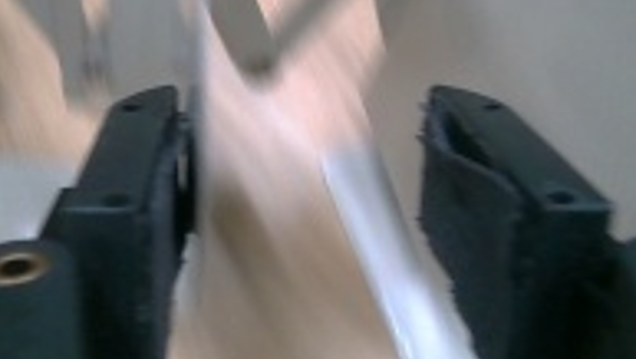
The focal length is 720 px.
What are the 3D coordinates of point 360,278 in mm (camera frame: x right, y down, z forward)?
(13, 31, 235)

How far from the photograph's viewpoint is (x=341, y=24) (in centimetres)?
29.2

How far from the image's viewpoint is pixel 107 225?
7.3 centimetres

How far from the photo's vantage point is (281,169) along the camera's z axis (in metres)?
0.25

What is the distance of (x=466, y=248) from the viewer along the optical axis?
85mm

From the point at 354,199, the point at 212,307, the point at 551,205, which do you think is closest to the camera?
the point at 551,205

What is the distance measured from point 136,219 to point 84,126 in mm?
178

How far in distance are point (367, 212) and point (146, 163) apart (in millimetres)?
170

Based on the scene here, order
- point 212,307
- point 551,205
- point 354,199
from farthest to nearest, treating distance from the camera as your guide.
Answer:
1. point 354,199
2. point 212,307
3. point 551,205

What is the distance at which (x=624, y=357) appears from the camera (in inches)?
2.68

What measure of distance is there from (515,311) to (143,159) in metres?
0.04

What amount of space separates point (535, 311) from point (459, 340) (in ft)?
0.54

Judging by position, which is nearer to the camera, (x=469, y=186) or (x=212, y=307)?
(x=469, y=186)

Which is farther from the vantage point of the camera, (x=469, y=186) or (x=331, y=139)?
(x=331, y=139)

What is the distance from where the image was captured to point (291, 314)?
0.733 feet

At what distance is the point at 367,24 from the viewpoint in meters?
0.29

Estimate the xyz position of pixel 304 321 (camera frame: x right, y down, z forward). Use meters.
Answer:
(-0.005, 0.042, 0.224)

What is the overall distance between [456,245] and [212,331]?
141 mm

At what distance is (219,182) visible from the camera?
0.788ft

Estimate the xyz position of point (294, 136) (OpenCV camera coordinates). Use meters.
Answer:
(-0.009, -0.016, 0.258)

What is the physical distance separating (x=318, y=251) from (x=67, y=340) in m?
0.18

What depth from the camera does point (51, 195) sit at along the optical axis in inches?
8.81
